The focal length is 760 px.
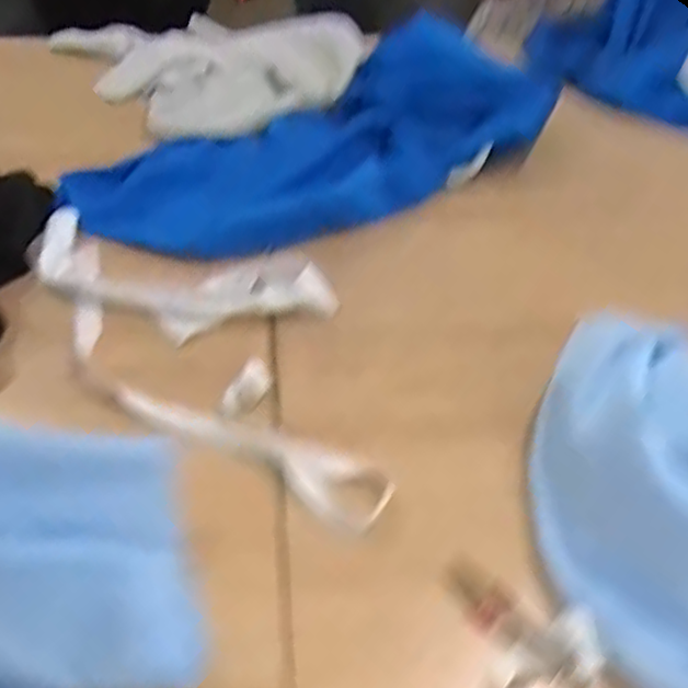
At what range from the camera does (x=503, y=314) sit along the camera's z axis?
0.73 metres

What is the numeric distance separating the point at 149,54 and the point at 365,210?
0.43 m

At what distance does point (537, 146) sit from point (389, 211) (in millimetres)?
236

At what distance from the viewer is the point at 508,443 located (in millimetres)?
610

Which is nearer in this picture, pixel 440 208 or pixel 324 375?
pixel 324 375

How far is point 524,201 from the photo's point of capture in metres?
0.85

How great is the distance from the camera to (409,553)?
0.53 meters

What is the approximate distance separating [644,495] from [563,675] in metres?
0.12

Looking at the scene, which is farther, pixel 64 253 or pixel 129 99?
pixel 129 99

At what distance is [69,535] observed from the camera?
40.7cm

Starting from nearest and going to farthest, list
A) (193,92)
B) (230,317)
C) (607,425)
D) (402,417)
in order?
(607,425) < (402,417) < (230,317) < (193,92)

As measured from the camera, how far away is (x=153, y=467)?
50.2 cm

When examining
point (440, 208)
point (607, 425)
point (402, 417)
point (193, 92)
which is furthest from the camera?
point (193, 92)

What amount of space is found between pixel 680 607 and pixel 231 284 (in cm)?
45.1

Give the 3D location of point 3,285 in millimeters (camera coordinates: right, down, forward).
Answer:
(-328, -57, 723)

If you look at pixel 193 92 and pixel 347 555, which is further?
pixel 193 92

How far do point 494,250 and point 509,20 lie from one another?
735mm

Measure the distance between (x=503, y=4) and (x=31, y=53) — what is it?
78.6 centimetres

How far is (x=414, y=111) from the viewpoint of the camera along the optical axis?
0.87 metres

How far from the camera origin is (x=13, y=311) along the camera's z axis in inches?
27.53

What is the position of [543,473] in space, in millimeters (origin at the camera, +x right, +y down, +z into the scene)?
(142, 92, 537)

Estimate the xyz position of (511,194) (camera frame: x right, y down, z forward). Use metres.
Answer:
(0.189, -0.169, 0.860)

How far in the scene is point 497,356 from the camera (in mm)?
686
